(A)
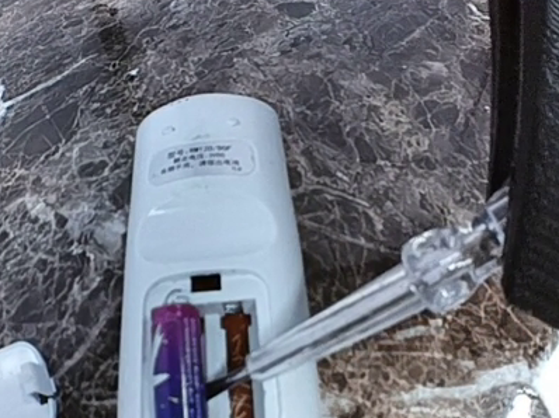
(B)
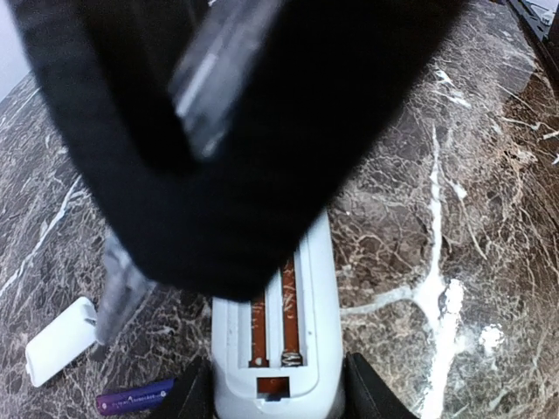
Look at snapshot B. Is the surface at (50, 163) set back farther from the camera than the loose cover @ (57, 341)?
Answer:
yes
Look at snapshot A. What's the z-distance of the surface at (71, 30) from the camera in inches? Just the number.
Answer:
8.2
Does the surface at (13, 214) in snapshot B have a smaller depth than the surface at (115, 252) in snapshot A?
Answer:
no
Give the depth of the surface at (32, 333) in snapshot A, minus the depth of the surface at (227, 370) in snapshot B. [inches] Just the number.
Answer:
1.3
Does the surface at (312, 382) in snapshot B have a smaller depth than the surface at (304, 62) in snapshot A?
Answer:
yes
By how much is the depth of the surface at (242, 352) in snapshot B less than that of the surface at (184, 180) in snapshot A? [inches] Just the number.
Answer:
1.3
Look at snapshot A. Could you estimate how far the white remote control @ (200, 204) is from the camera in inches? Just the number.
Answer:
4.6
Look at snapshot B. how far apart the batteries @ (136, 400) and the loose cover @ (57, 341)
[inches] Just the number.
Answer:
2.2
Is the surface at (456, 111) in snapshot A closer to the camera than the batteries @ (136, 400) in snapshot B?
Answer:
no
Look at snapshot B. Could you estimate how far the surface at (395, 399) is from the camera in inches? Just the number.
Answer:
2.4
